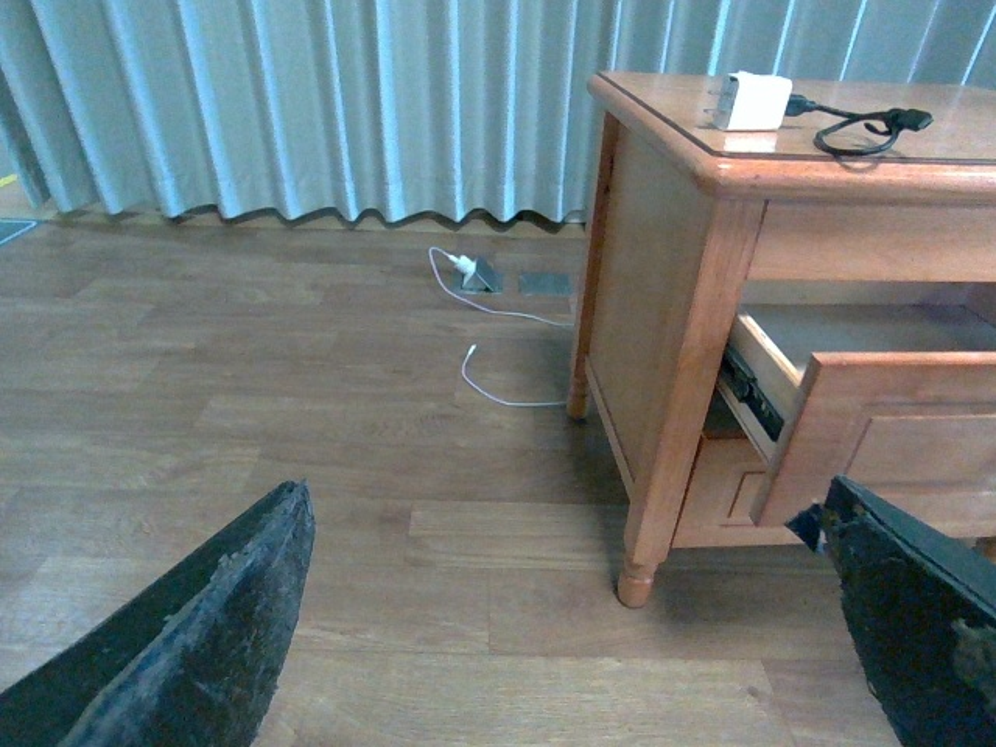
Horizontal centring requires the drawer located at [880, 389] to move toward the left.
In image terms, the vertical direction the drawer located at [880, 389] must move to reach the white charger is up.
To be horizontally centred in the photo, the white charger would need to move left.
